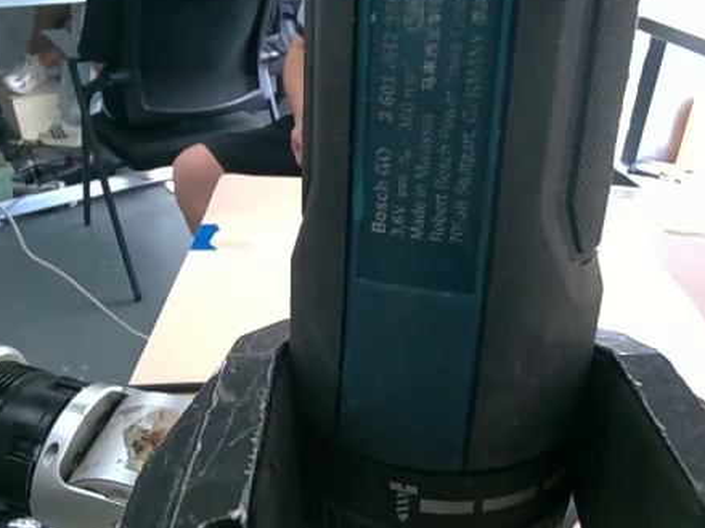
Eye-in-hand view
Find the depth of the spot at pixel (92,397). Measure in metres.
0.255 metres

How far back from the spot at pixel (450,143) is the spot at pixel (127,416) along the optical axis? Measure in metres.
0.192 metres

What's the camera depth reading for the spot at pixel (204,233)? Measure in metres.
0.540 metres

